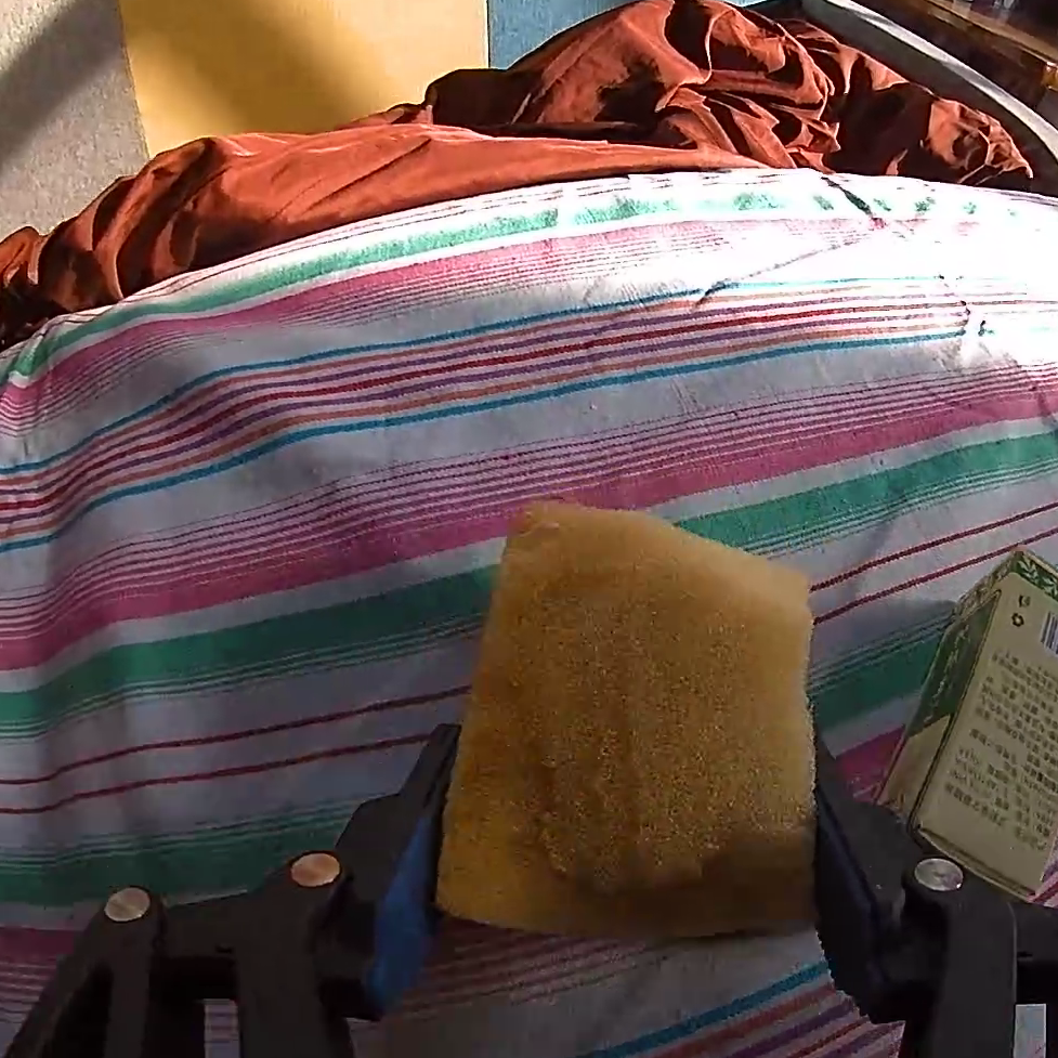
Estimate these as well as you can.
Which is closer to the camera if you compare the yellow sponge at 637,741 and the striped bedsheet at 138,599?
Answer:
the yellow sponge
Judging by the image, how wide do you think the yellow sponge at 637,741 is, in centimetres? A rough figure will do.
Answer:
around 5 centimetres
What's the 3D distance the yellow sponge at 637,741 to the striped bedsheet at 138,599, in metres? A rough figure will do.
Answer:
around 0.12 metres
